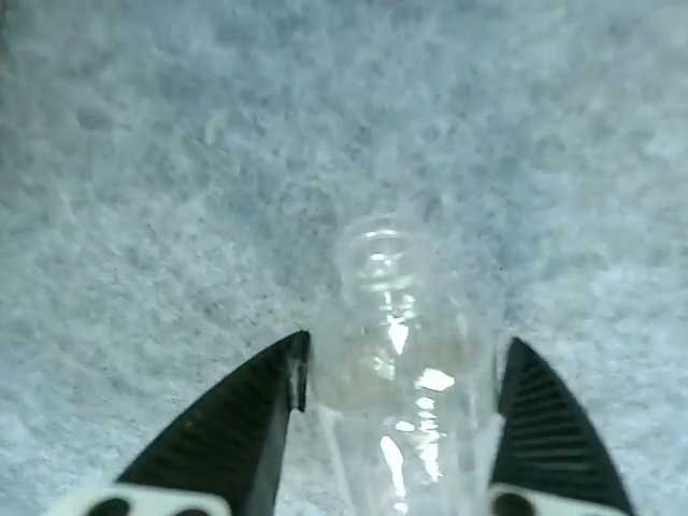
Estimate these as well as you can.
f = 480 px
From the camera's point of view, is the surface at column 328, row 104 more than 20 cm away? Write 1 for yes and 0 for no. 0
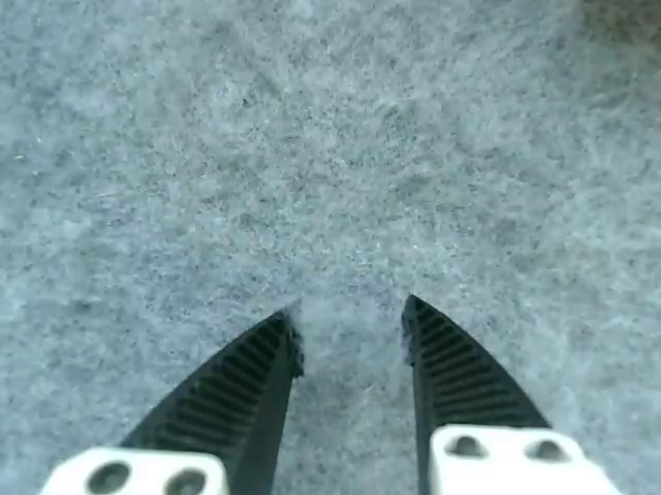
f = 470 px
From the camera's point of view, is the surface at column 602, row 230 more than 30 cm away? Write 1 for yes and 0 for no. 0
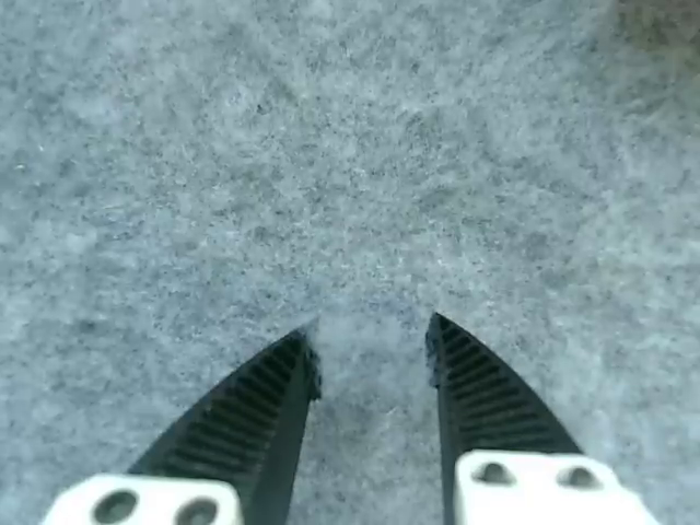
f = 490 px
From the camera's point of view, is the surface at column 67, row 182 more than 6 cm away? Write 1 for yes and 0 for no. 1
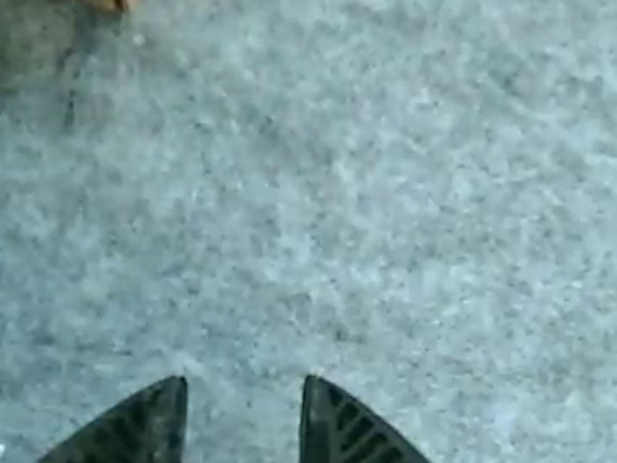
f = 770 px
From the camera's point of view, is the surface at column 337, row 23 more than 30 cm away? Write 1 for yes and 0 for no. 0
